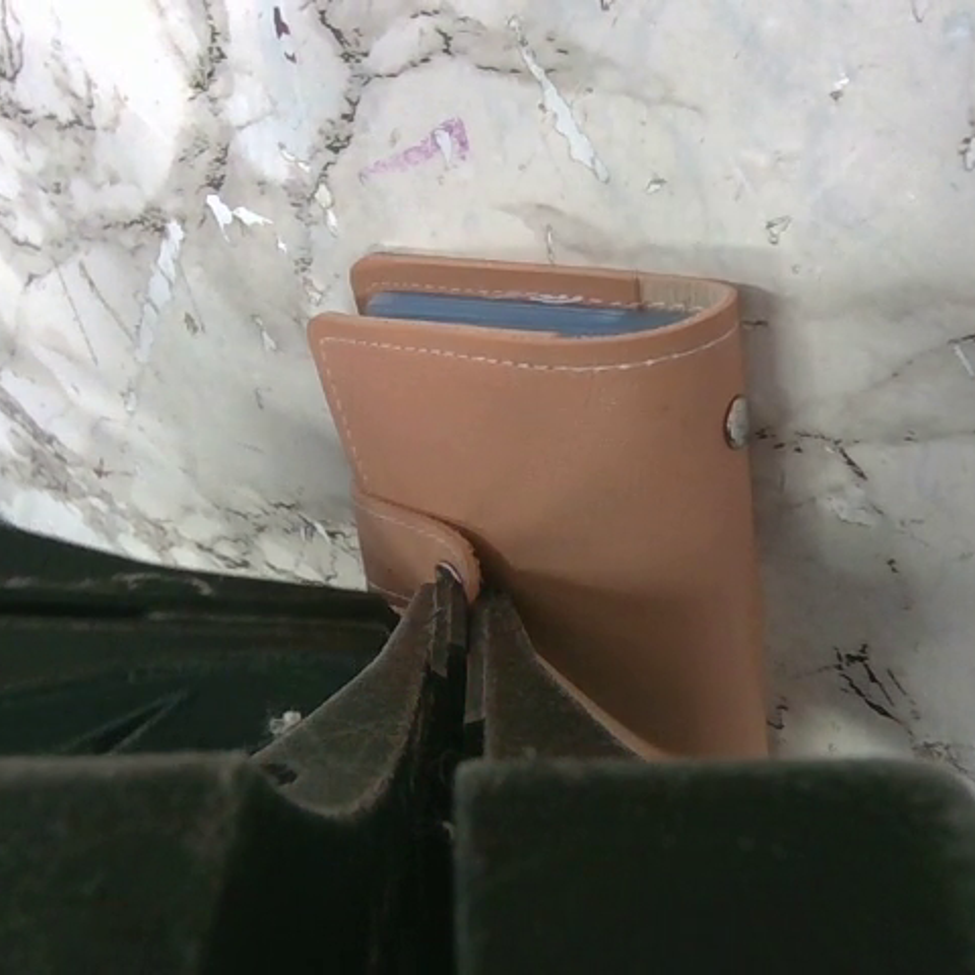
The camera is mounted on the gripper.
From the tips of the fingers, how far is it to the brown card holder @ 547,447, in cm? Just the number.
3.8
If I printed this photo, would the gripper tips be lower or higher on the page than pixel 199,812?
higher
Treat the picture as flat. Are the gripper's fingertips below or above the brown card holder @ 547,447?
below
